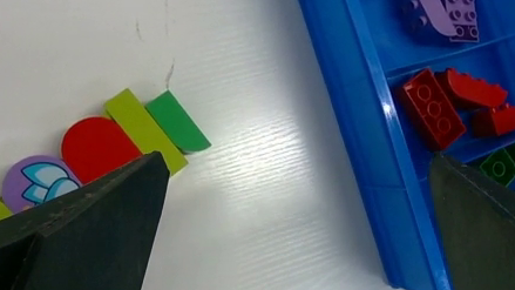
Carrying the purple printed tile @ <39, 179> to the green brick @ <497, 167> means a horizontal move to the right in the frame.
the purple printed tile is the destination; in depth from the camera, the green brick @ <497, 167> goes closer
